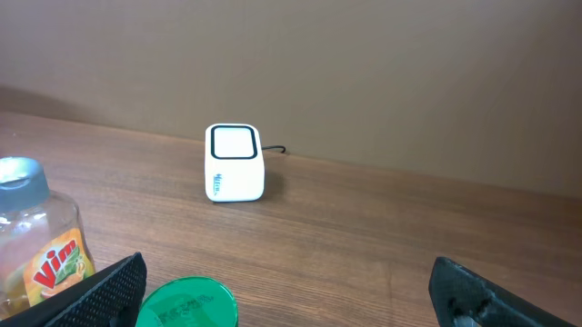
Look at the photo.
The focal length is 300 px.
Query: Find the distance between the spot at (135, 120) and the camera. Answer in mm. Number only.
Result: 681
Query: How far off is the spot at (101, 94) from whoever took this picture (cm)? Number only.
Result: 66.8
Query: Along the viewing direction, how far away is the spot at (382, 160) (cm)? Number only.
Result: 61.4
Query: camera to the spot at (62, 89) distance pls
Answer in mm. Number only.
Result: 681
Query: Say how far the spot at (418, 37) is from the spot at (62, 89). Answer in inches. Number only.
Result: 30.5
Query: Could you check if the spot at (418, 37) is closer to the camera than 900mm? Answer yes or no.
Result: Yes
